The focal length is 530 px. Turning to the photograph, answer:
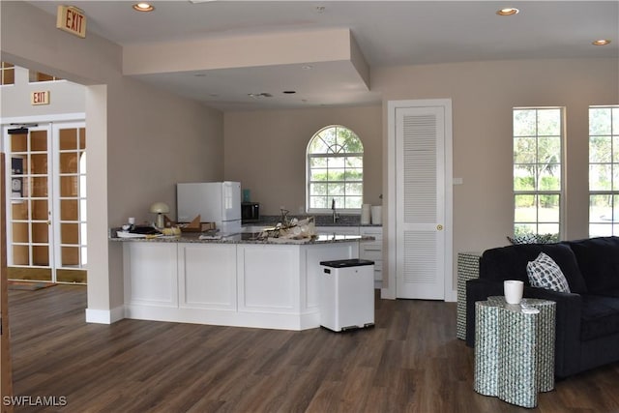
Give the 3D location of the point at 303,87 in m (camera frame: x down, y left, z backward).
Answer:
(-1.39, 0.07, -6.14)

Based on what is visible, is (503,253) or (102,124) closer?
(503,253)

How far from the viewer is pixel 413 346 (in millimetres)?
4387

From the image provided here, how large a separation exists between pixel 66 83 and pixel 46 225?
6.44ft

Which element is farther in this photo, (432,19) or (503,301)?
(432,19)

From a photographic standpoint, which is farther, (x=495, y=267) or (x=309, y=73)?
(x=309, y=73)

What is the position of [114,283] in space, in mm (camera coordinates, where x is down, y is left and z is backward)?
(775, 1953, -5266)

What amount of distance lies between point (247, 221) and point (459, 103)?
10.9ft

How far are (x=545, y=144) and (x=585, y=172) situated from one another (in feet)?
1.85

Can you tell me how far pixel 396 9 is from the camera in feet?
14.2

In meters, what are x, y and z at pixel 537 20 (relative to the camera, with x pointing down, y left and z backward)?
(-1.65, -2.02, -4.66)

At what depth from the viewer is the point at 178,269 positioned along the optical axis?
17.3 ft

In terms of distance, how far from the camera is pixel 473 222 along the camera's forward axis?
6.18 m

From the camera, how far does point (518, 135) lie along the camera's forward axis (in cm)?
635

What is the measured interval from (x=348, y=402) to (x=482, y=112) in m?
4.11

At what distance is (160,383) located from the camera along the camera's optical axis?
3586 millimetres

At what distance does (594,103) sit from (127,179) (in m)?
5.24

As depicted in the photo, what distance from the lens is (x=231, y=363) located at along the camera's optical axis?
400cm

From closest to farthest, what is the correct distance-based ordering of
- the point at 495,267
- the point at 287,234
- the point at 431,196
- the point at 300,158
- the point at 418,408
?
the point at 418,408, the point at 495,267, the point at 287,234, the point at 431,196, the point at 300,158

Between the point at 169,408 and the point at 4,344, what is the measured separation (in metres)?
1.14

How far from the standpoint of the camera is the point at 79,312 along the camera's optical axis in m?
5.59

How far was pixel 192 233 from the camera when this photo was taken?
18.8 feet

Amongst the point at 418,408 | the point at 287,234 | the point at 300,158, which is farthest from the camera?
the point at 300,158
